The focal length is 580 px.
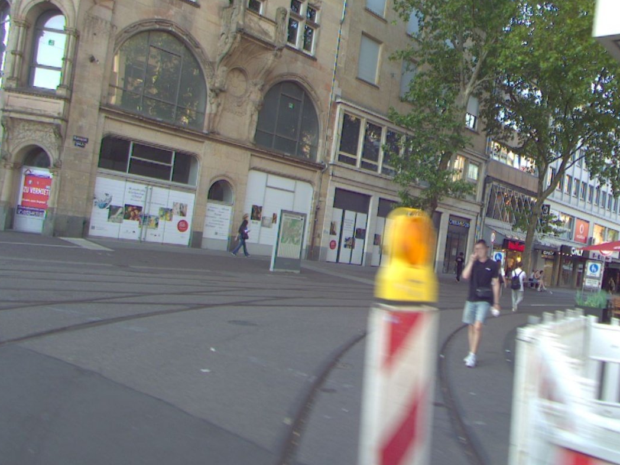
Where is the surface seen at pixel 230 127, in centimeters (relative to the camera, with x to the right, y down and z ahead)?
(-359, -471, 2848)

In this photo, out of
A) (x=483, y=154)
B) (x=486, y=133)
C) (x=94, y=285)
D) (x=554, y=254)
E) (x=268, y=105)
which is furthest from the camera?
(x=554, y=254)

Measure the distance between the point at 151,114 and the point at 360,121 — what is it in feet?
40.6

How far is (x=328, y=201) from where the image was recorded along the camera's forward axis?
3293cm

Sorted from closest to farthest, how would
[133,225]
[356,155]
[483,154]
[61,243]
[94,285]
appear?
[94,285]
[61,243]
[133,225]
[356,155]
[483,154]

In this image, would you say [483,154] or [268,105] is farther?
[483,154]

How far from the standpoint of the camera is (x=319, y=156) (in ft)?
106

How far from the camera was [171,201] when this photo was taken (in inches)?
1068

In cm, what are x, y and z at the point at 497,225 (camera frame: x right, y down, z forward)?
(1489, -54, 4481)

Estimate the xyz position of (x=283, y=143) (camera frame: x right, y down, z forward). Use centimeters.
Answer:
(-127, -444, 3088)

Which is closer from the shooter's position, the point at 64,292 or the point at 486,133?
the point at 64,292

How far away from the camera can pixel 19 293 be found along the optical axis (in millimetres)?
11343

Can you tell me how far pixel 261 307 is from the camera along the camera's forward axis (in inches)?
530

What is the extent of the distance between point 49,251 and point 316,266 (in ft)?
47.7

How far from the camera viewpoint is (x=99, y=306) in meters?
11.0

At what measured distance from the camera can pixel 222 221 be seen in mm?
28834

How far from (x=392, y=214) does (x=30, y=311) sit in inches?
905

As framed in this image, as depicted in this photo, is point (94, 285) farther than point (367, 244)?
No

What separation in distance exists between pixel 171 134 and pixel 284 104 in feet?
21.4

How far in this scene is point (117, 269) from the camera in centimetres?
1902

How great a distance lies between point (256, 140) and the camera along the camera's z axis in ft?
96.4

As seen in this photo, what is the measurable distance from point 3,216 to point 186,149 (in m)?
7.35

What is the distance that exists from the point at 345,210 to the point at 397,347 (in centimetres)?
2468
